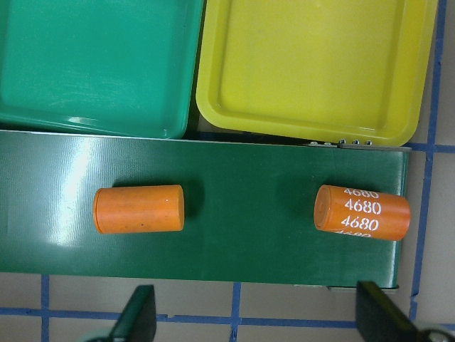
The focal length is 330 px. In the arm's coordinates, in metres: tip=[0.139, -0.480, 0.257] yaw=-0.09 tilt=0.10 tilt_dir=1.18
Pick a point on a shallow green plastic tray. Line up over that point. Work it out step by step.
Shallow green plastic tray: at (104, 67)
Where the gripper would land: (235, 223)
Offset right in the picture ≈ -0.151 m
Offset up in the picture ≈ 0.184 m
Picture right, in the arm's axes = (cos(yaw), sin(yaw)) = (cos(-0.09), sin(-0.09)) = (0.996, -0.090)
Picture up, in the arm's axes = (-sin(yaw), cos(yaw)) = (0.090, 0.996)
Move = offset right × picture right + offset up × picture up = -0.151 × (0.996, -0.090) + 0.184 × (0.090, 0.996) = (-0.134, 0.197) m
Goal = tip + move = (0.139, -0.480) + (-0.134, 0.197) = (0.005, -0.283) m
Distance to move = √((-0.134)² + 0.197²) = 0.238 m
Already lined up (within 0.02 m)? 0.238 ≥ 0.02, so no
